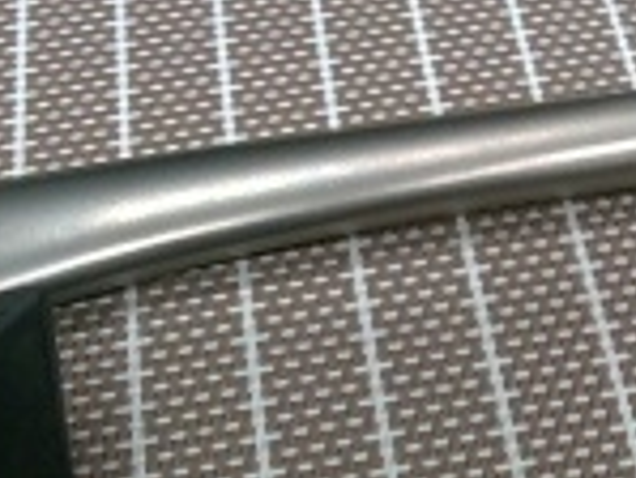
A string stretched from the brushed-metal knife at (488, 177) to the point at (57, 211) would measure 4.8 cm.
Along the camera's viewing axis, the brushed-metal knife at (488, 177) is 10.5 cm out.
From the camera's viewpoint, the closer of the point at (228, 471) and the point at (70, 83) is the point at (228, 471).
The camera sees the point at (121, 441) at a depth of 10.0 cm.
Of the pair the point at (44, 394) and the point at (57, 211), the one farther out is the point at (57, 211).
